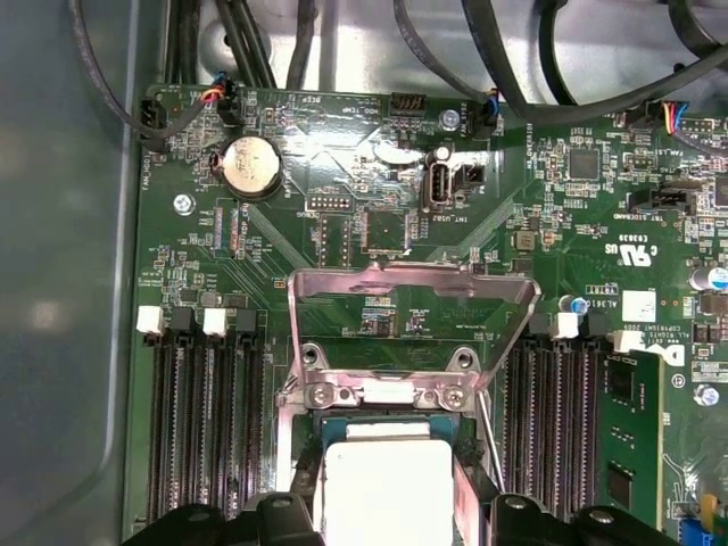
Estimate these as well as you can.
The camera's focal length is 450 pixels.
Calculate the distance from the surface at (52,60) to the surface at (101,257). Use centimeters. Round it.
The straight-line distance between the surface at (52,60) and the surface at (101,257) is 6 centimeters.
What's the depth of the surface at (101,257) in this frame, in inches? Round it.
In camera coordinates, the surface at (101,257) has a depth of 6 inches.
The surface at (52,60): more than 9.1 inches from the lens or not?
No
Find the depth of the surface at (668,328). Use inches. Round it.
From where the picture was taken, the surface at (668,328) is about 7 inches away.
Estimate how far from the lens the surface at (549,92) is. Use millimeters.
The camera is separated from the surface at (549,92) by 181 millimeters.
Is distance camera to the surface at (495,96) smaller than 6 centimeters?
No
